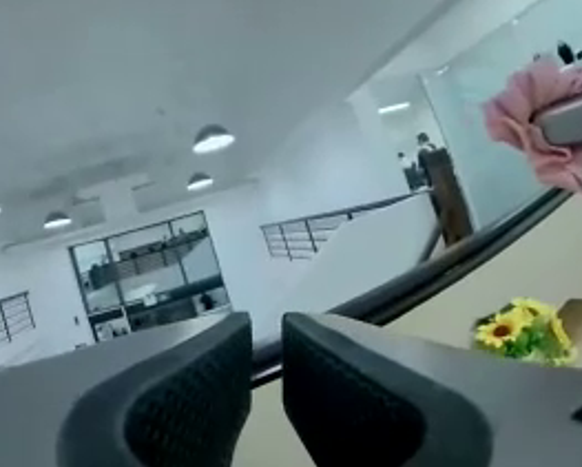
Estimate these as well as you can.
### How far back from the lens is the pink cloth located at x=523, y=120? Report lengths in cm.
18.6 centimetres.

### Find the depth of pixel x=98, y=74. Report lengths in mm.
About 3151 millimetres from the camera.

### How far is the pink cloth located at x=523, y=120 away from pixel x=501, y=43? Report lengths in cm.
It's about 428.8 centimetres.

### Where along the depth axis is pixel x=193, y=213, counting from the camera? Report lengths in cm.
I'd say 631.1 centimetres.

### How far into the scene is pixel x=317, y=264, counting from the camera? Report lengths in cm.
Pixel x=317, y=264 sits about 229.4 centimetres away.

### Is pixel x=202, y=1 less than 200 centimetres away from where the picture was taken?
no

